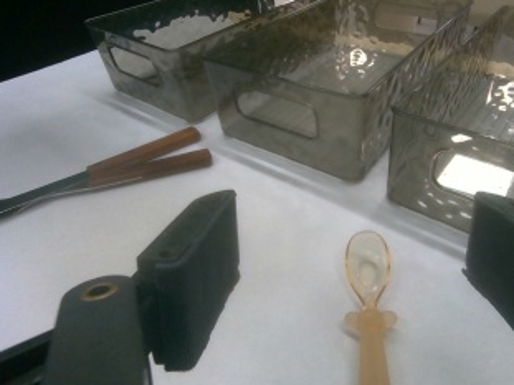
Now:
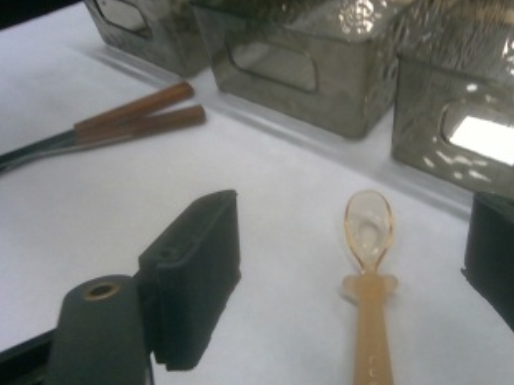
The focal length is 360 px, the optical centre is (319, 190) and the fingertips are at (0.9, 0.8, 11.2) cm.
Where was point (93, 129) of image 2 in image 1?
[105, 171]
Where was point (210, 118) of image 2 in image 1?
[216, 161]
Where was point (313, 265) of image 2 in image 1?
[316, 302]
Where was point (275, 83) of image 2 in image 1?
[277, 129]
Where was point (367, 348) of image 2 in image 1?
[369, 381]
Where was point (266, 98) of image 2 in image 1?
[269, 143]
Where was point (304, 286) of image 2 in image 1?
[308, 322]
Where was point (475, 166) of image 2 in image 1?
[464, 207]
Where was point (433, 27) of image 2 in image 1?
[423, 80]
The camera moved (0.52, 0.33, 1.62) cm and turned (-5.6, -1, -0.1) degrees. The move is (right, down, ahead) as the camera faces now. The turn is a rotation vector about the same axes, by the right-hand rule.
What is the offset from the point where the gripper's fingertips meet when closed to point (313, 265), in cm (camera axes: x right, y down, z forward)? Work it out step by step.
Match in image 1: (316, 302)
Lens distortion: small
Without the rotation = (316, 302) rotated by (5.6, 1, 0.1) degrees = (322, 264)
Disparity in x = 322 - 313 = 9 px, too small to triangulate
Depth by eye ≈ 20.0 cm
Right of the camera = (x - centre x) * depth / focal length = (313 - 319) * 20.0 / 360 = -0.3 cm
Down from the camera = (y - centre y) * depth / focal length = (265 - 190) * 20.0 / 360 = 4.2 cm
From the fingertips = (right, down, depth) - fingertips = (-0.3, 4.2, 20.0) - (0.9, 0.8, 11.2) = (-1.2, 3.4, 8.8) cm
Between the fingers? no
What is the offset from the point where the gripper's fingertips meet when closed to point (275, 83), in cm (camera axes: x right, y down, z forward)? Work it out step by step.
Match in image 1: (277, 129)
Lens distortion: small
Without the rotation = (277, 129) rotated by (5.6, 1, 0.1) degrees = (283, 92)
Disparity in y = 92 - 83 = 9 px, too small to triangulate
Depth by eye ≈ 27.2 cm
Right of the camera = (x - centre x) * depth / focal length = (275 - 319) * 27.2 / 360 = -3.3 cm
Down from the camera = (y - centre y) * depth / focal length = (83 - 190) * 27.2 / 360 = -8.1 cm
From the fingertips = (right, down, depth) - fingertips = (-3.3, -8.1, 27.2) - (0.9, 0.8, 11.2) = (-4.2, -8.9, 16.0) cm
Between the fingers? no
